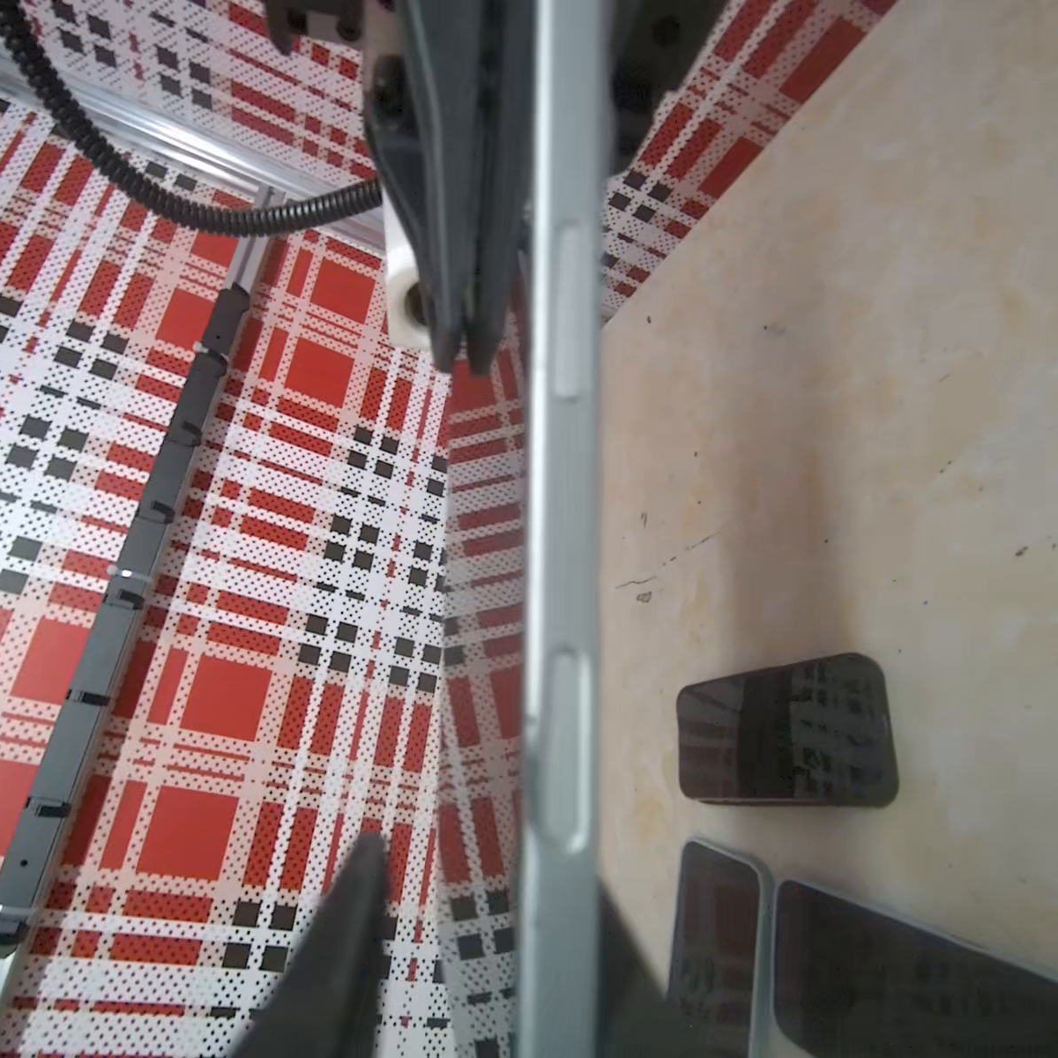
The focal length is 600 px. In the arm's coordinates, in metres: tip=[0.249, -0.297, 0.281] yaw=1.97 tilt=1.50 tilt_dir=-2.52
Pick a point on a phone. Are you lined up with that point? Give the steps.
Phone: at (785, 736)
Going straight down, the gripper lands: right of the picture
Error right in the picture ≈ -0.141 m
Error up in the picture ≈ 0.150 m
Picture right, in the arm's axes = (cos(yaw), sin(yaw)) = (cos(1.97), sin(1.97)) = (-0.389, 0.921)
Picture up, in the arm's axes = (-sin(yaw), cos(yaw)) = (-0.921, -0.389)
Move = error right × picture right + error up × picture up = -0.141 × (-0.389, 0.921) + 0.150 × (-0.921, -0.389) = (-0.083, -0.188) m
Target = tip + move = (0.249, -0.297) + (-0.083, -0.188) = (0.166, -0.485) m
Distance to move = √((-0.083)² + (-0.188)²) = 0.206 m
Lined up (within 0.02 m)? 0.206 ≥ 0.02, so no
